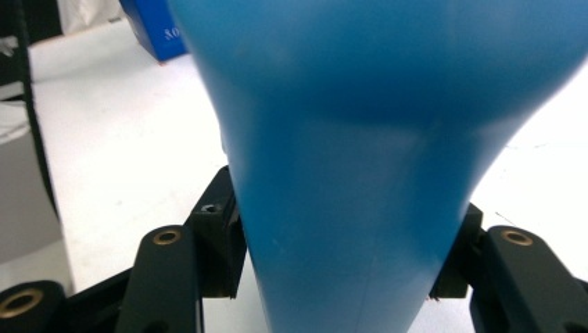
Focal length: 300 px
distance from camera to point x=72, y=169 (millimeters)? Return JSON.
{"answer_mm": 261}
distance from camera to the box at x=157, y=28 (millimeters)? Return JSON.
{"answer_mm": 363}
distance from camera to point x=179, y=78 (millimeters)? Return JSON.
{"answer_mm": 358}
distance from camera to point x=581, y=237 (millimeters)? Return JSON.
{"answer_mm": 179}
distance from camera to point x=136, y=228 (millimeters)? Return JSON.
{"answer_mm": 211}
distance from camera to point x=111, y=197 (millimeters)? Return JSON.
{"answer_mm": 234}
